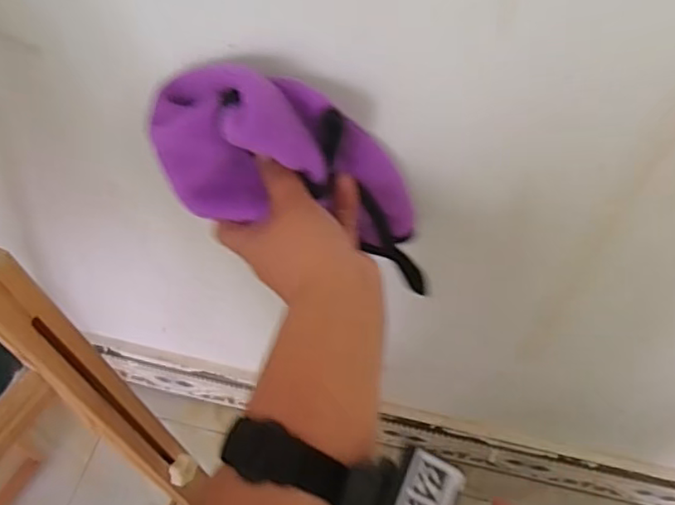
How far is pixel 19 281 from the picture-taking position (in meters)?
0.316

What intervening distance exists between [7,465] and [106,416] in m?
0.477

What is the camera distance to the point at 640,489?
753mm

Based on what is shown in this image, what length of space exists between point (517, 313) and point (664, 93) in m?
0.259

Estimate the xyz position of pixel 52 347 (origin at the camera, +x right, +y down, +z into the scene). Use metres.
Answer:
(-0.162, 0.054, 0.346)

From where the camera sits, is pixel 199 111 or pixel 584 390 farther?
pixel 584 390

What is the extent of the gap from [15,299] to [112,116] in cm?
20.0

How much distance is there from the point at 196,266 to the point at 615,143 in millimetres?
417

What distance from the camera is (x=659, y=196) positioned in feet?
1.261

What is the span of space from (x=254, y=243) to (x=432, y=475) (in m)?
0.164

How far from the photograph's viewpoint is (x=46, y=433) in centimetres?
79.4

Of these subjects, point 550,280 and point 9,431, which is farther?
point 550,280

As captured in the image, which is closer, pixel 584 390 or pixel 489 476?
pixel 584 390

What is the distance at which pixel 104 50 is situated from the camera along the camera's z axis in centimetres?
41.5

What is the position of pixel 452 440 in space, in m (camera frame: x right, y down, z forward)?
(0.143, 0.235, 0.757)

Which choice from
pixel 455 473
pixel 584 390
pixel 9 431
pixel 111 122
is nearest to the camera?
pixel 455 473

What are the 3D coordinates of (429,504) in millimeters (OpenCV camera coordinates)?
(42, 113, 273)

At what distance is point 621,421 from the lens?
2.201 feet

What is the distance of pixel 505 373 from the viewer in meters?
0.627

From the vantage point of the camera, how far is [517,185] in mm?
413

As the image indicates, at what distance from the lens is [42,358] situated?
0.346 metres

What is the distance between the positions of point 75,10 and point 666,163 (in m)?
0.380

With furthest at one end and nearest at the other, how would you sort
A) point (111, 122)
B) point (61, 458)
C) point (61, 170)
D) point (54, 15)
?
1. point (61, 458)
2. point (61, 170)
3. point (111, 122)
4. point (54, 15)
